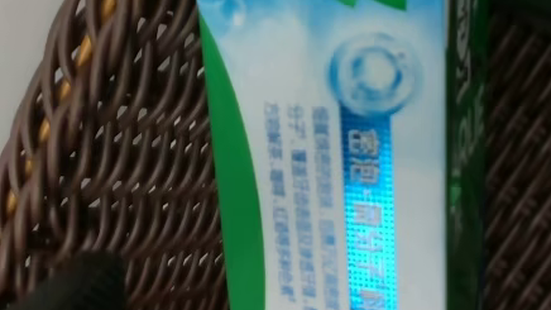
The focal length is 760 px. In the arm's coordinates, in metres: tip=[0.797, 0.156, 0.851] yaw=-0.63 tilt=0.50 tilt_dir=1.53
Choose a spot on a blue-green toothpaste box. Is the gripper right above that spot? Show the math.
Blue-green toothpaste box: at (334, 72)
Going straight down, the gripper lands at: (373, 270)
Offset right in the picture ~ -0.004 m
Offset up in the picture ~ 0.033 m
Picture right, in the arm's axes = (cos(yaw), sin(yaw)) = (cos(-0.63), sin(-0.63)) = (0.808, -0.589)
Picture up, in the arm's axes = (-sin(yaw), cos(yaw)) = (0.589, 0.808)
Move = offset right * picture right + offset up * picture up = -0.004 * (0.808, -0.589) + 0.033 * (0.589, 0.808) = (0.016, 0.029) m
Target = tip + move = (0.797, 0.156) + (0.016, 0.029) = (0.813, 0.185) m
Distance to move = sqrt(0.016**2 + 0.029**2) = 0.033 m
Lined up (within 0.02 m)? 0.033 >= 0.02, so no
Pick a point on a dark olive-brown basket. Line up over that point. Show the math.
Dark olive-brown basket: at (94, 138)
Going straight down, the gripper lands at: (373, 270)
Offset right in the picture ~ -0.076 m
Offset up in the picture ~ 0.020 m
Picture right, in the arm's axes = (cos(yaw), sin(yaw)) = (cos(-0.63), sin(-0.63)) = (0.808, -0.589)
Picture up, in the arm's axes = (-sin(yaw), cos(yaw)) = (0.589, 0.808)
Move = offset right * picture right + offset up * picture up = -0.076 * (0.808, -0.589) + 0.020 * (0.589, 0.808) = (-0.050, 0.061) m
Target = tip + move = (0.797, 0.156) + (-0.050, 0.061) = (0.747, 0.217) m
Distance to move = sqrt((-0.050)**2 + 0.061**2) = 0.079 m
Already lined up (within 0.02 m)? 0.079 >= 0.02, so no
